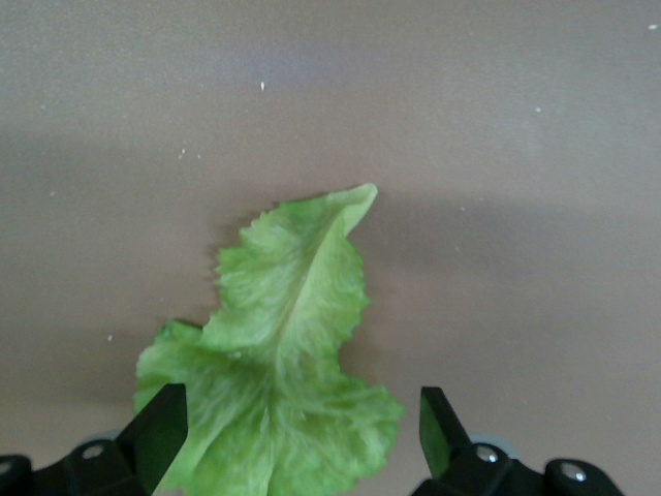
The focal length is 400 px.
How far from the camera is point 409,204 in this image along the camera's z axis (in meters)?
0.167

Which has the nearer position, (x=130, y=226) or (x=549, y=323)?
(x=130, y=226)

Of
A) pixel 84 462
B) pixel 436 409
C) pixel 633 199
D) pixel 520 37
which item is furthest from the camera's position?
pixel 633 199

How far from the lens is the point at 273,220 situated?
155 millimetres

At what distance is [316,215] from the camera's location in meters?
0.155

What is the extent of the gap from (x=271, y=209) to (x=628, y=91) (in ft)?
0.509

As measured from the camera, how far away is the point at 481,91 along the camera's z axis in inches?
6.23

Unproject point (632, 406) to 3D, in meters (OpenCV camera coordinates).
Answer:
(0.157, 0.082, 0.209)

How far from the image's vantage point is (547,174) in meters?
0.170

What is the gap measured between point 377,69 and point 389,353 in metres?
0.122

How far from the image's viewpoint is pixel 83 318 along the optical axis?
6.54 inches

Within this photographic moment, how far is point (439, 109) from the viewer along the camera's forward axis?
0.520 ft

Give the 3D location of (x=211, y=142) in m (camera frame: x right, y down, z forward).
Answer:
(-0.047, -0.041, 0.153)

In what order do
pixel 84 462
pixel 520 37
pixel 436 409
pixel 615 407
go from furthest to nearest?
pixel 615 407 > pixel 520 37 > pixel 436 409 > pixel 84 462

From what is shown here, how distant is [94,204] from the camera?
15.5cm

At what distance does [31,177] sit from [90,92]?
0.040 meters

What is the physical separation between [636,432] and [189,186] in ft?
0.847

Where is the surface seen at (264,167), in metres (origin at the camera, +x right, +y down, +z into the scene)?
(-0.027, -0.032, 0.158)

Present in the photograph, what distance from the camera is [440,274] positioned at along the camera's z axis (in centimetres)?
17.7

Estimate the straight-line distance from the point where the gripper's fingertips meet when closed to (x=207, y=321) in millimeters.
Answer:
53

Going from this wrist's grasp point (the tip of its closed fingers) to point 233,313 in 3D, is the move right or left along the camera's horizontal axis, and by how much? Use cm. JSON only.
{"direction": "left", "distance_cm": 2.9}

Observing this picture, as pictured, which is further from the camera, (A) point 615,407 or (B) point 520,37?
(A) point 615,407

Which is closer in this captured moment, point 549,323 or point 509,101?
point 509,101

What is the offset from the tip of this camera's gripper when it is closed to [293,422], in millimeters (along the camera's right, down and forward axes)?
(-6, 14, 8)

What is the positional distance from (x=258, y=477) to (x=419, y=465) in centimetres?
8.3

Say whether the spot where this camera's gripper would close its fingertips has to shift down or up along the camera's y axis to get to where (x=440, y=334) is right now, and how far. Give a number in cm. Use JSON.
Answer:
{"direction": "up", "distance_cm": 2.1}
